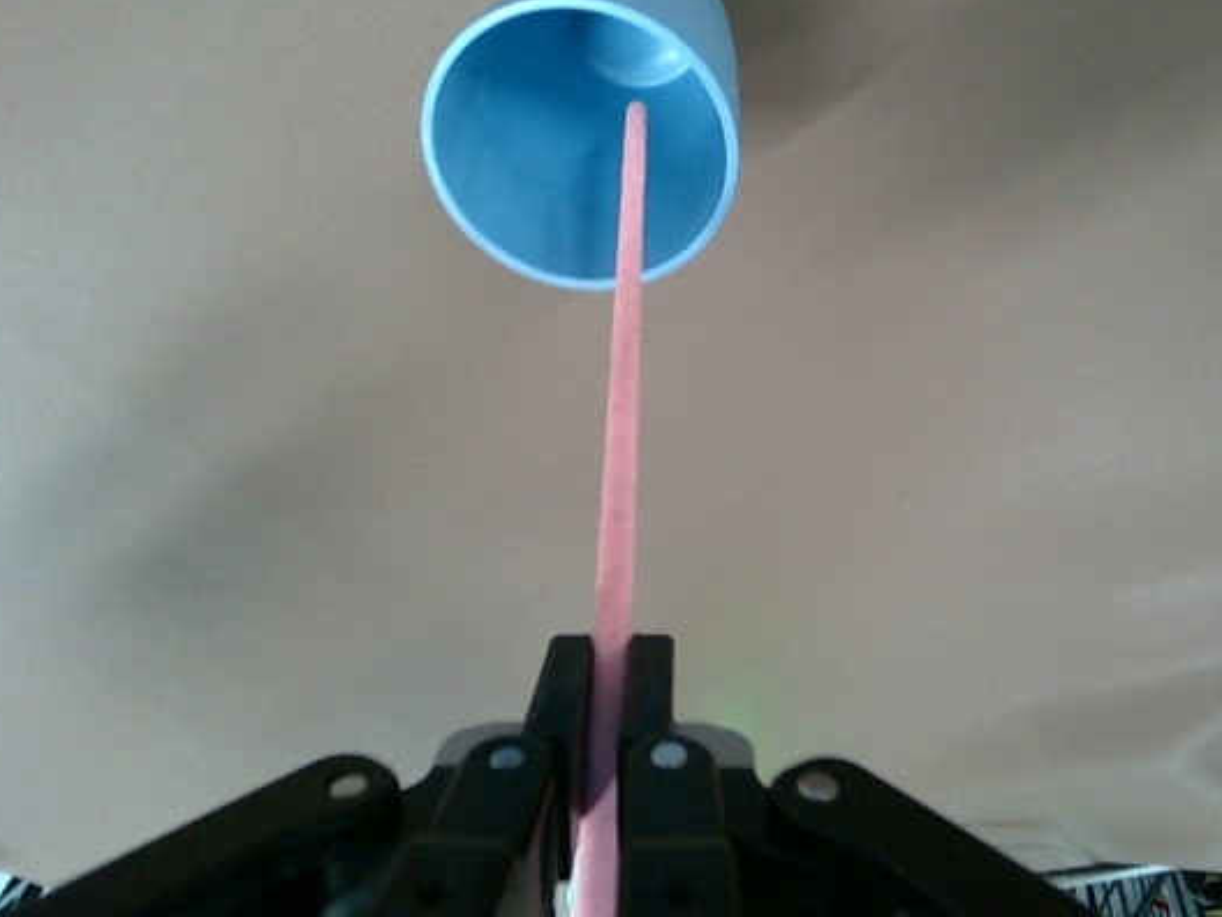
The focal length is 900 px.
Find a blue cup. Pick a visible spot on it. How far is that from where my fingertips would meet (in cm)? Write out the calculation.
Where the fingertips would meet: pixel (615, 691), depth ≈ 16.4 cm
Blue cup: pixel (512, 65), depth ≈ 26.1 cm
Forward = object depth − fingertip depth = 26.1 − 16.4 = 9.7 cm
Right of the fingertips ≈ -3.7 cm
Down from the fingertips ≈ -14.7 cm
Distance = √(forward² + right² + down²) = √(9.7² + (-3.7)² + (-14.7)²) = 18.0 cm
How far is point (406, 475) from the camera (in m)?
0.458
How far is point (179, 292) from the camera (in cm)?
39.8
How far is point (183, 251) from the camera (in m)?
0.382
